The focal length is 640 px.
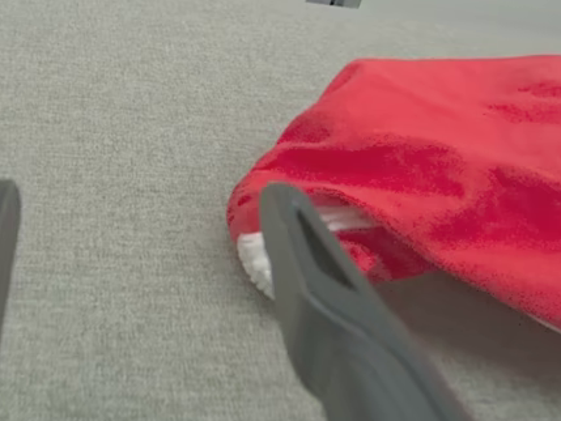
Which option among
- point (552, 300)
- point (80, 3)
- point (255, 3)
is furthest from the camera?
point (255, 3)

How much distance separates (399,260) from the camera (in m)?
0.196

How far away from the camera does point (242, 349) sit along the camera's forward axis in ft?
0.602

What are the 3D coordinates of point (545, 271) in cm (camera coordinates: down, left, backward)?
(1.6, -7.2, -19.3)

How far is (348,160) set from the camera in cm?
19.0

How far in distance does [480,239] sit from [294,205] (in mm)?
105

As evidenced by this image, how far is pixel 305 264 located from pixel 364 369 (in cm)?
1.7

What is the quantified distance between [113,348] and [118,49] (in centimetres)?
16.7

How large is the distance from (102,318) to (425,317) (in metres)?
0.097

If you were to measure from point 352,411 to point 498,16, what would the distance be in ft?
2.580

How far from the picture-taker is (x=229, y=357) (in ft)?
0.594

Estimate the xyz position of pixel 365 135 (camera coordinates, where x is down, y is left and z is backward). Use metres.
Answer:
(-0.022, -0.024, -0.189)

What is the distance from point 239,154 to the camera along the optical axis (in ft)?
0.811

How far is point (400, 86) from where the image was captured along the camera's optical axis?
0.209 meters

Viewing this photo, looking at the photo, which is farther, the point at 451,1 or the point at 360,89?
the point at 451,1

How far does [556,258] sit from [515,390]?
0.128 ft

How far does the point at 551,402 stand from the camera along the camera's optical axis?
0.659 ft

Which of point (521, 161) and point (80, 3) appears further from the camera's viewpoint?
point (80, 3)

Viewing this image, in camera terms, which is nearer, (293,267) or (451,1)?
(293,267)

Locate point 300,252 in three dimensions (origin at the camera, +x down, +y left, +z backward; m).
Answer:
(0.006, -0.003, -0.089)

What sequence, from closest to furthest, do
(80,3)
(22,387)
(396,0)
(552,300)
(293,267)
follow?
1. (293,267)
2. (22,387)
3. (552,300)
4. (80,3)
5. (396,0)

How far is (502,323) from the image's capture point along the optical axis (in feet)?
0.714

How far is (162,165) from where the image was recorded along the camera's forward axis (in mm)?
232
